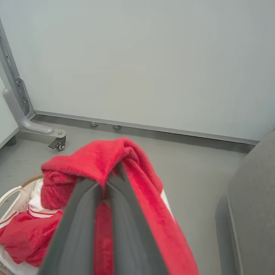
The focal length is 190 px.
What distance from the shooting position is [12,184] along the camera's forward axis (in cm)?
58.7

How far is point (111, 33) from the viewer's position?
0.553 meters

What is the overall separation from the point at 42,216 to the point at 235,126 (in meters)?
0.649

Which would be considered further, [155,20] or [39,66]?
[39,66]

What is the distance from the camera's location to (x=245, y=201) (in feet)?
1.336

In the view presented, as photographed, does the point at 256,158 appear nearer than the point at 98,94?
Yes

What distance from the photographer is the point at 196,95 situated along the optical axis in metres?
0.644

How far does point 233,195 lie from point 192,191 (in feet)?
0.577

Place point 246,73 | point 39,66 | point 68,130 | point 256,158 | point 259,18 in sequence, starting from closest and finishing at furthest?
point 256,158, point 259,18, point 246,73, point 39,66, point 68,130

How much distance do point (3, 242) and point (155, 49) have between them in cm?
61.9

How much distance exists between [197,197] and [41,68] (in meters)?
0.704

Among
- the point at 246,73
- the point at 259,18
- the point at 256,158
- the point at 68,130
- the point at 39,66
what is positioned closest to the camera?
the point at 256,158

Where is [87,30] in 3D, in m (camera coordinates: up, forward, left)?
(0.332, 0.554, 0.152)

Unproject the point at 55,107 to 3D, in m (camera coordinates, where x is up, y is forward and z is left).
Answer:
(0.132, 0.768, 0.354)

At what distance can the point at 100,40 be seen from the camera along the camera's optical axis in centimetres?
56.9

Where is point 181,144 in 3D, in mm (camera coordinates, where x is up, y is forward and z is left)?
(-28, 799, -170)

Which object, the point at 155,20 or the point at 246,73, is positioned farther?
the point at 246,73

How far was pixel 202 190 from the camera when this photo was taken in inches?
25.10

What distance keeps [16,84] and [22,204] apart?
20.95 inches

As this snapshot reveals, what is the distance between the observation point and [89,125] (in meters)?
0.868

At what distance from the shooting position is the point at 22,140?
0.758m

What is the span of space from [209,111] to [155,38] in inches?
11.53

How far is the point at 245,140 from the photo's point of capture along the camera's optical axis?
722 millimetres
